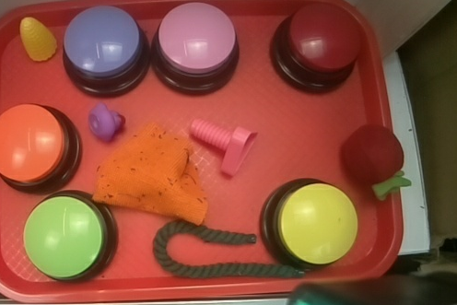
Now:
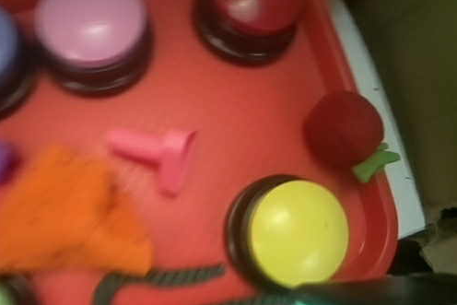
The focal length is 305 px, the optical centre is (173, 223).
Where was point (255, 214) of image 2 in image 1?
[287, 202]
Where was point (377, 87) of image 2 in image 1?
[411, 129]
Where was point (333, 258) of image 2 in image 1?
[340, 246]
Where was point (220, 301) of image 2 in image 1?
[247, 263]
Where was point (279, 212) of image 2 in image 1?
[306, 205]
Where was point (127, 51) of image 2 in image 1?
[219, 65]
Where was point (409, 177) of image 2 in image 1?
[423, 207]
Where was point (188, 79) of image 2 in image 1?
[258, 94]
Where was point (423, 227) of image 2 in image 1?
[426, 250]
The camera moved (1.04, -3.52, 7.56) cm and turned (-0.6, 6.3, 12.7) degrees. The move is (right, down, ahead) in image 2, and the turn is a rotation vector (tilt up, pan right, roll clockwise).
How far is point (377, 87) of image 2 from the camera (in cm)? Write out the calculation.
Match in image 1: (411, 129)
Lens distortion: too large to triangulate
Depth by eye ≈ 26.6 cm
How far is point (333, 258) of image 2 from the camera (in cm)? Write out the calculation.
Match in image 1: (340, 246)
Lens distortion: small
Corrected for the turn = (340, 246) rotated by (0.6, -6.3, -12.7) degrees = (299, 210)
Parallax in y = 210 - 258 = -48 px
Pixels from centre = 210 - 223 = -13 px
Depth = (focal length * move down - pixels from centre * move ahead) / parallax = (305 * (-3.52) - (-13) * 7.56) / (-48) = (-1073.6 - (-98.28)) / (-48) = -975.32 / (-48) = 20.3 cm
